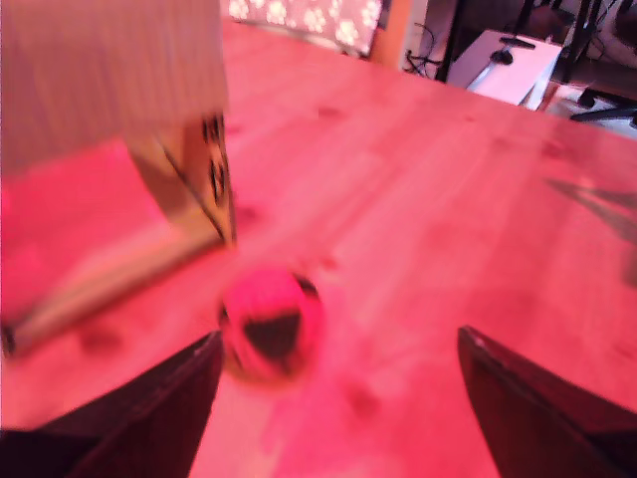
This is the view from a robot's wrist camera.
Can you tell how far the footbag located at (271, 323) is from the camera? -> 27.3 centimetres
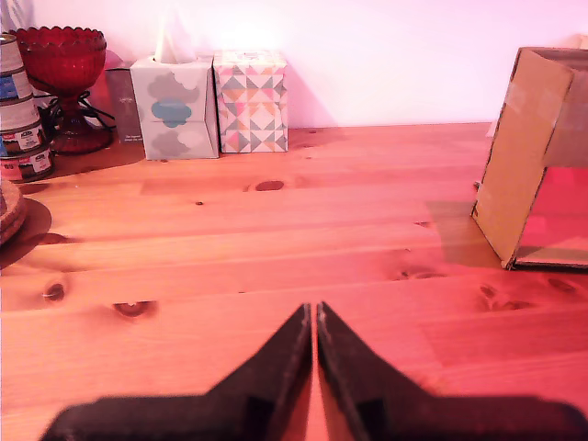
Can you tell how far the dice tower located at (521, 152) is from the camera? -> 35.5 centimetres
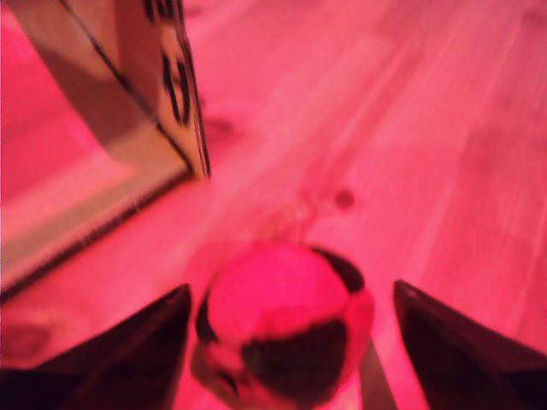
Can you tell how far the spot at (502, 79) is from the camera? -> 25.3 centimetres
